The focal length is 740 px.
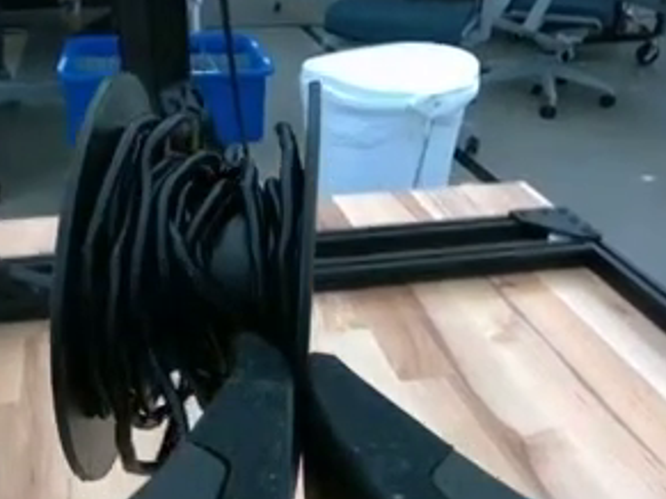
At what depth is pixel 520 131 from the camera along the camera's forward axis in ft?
10.84

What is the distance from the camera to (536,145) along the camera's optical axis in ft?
10.33

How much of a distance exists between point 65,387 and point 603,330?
56.3 cm

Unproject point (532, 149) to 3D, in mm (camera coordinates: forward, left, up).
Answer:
(3118, -784, 401)

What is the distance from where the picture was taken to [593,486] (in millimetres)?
467

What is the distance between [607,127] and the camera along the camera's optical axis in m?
3.42

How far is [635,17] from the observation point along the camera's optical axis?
4.22 metres

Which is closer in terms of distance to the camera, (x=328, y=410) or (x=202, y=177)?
(x=328, y=410)

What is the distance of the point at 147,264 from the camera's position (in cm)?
12.1

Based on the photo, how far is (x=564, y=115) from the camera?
351.7cm

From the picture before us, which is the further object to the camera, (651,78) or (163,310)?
(651,78)

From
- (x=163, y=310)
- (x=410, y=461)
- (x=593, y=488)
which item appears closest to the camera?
(x=410, y=461)

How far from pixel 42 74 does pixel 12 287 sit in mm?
2207

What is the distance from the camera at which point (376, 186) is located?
1.81 metres

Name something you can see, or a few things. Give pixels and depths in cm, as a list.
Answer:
- black spool [170,296]: 12.2 cm

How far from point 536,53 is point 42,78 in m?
2.50

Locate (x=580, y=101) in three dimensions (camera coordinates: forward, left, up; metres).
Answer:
(3.694, -1.147, 0.699)
